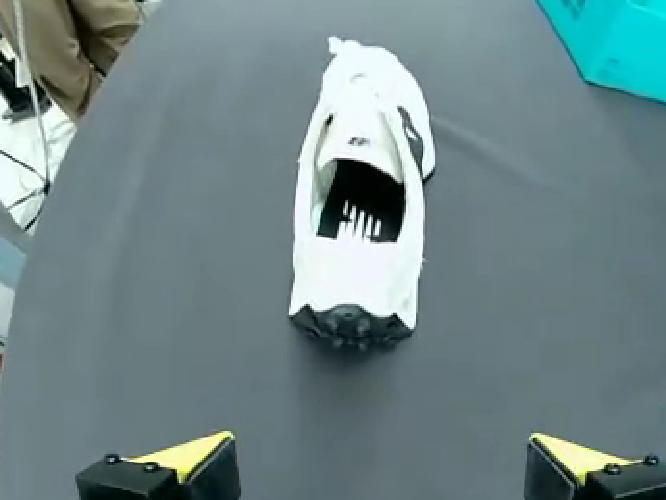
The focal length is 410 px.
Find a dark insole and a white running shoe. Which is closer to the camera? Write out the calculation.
Dark insole: pixel (360, 191), depth ≈ 29.7 cm
White running shoe: pixel (368, 147), depth ≈ 25.1 cm
Depths: 25.1 < 29.7
Closer to the camera: white running shoe
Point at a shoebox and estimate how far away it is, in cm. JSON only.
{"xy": [638, 33], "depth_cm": 34.4}
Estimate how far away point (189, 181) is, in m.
0.341
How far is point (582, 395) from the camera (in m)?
0.288
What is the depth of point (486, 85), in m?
0.412
